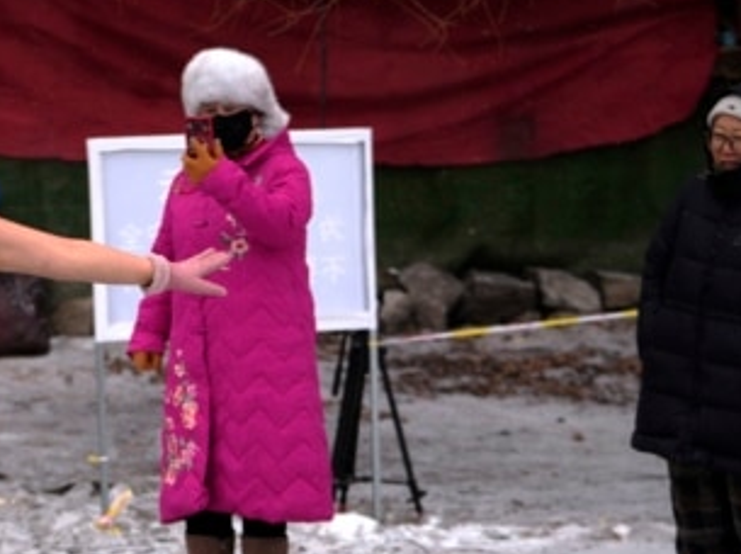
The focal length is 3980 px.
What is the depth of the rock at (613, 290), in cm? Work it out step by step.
Edge pixels: (594, 281), (641, 281)
Actual span ≈ 25.3 cm
Apparent span = 641 - 594 = 47 px
Depth = focal length · actual span / apparent span = 3980 · 25.3 / 47 = 2142.4 cm
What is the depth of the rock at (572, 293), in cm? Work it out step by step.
Edge pixels: (537, 292), (599, 292)
Actual span ≈ 32.9 cm
Apparent span = 599 - 537 = 62 px
Depth = focal length · actual span / apparent span = 3980 · 32.9 / 62 = 2112.0 cm
